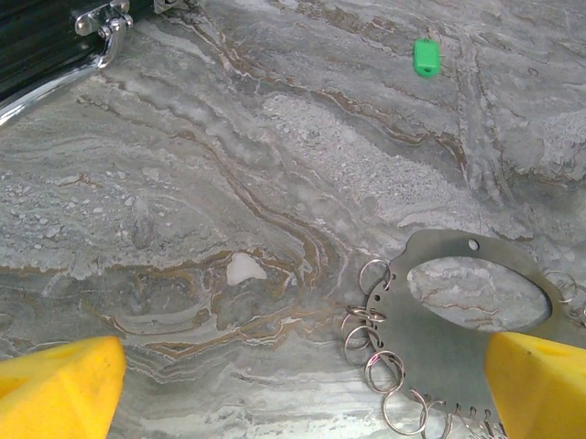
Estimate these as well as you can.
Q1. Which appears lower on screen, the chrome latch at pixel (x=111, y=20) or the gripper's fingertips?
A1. The gripper's fingertips are lower in the photo.

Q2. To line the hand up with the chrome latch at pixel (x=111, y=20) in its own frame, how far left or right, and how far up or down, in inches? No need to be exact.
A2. Go 4 inches to the left and 3 inches up.

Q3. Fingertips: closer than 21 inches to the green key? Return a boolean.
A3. True

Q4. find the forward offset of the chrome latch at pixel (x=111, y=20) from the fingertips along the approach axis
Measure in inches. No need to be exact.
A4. The chrome latch at pixel (x=111, y=20): 6 inches.

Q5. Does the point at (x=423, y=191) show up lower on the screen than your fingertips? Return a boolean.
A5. False.

